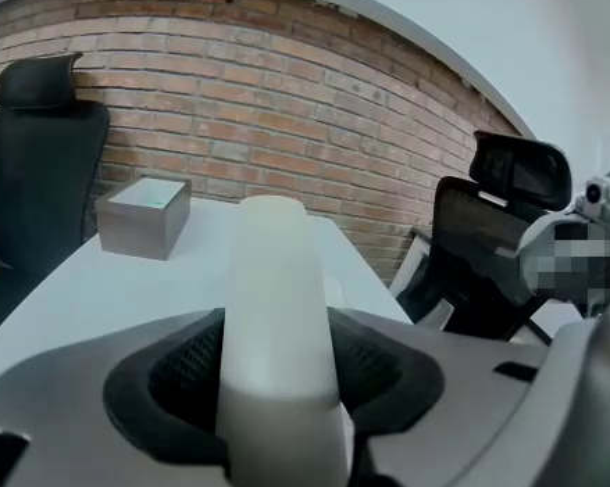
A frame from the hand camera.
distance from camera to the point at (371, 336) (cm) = 9
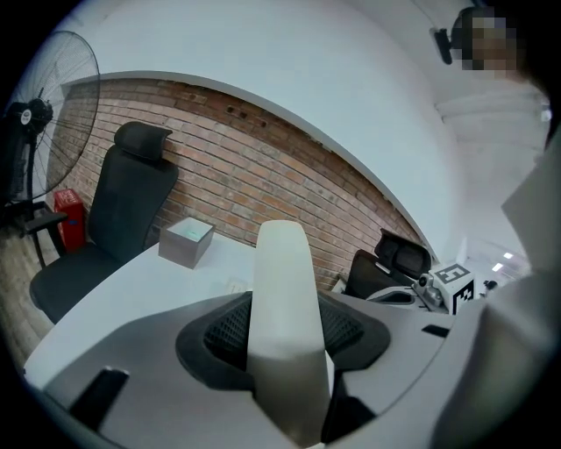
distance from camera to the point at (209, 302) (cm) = 8
